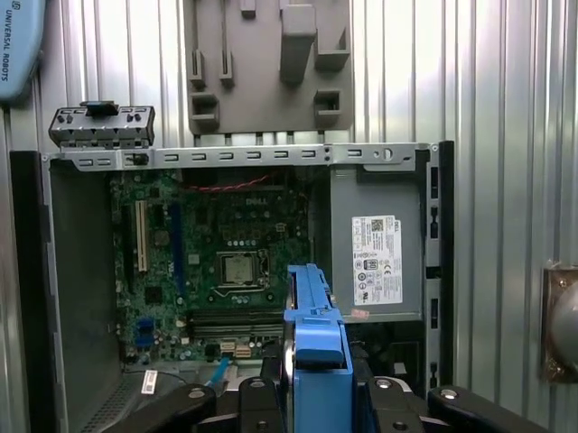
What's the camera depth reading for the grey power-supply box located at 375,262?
31.0 cm
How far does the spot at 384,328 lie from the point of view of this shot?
46.6 cm
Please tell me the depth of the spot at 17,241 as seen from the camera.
28.5 cm
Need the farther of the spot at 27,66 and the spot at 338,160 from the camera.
the spot at 27,66
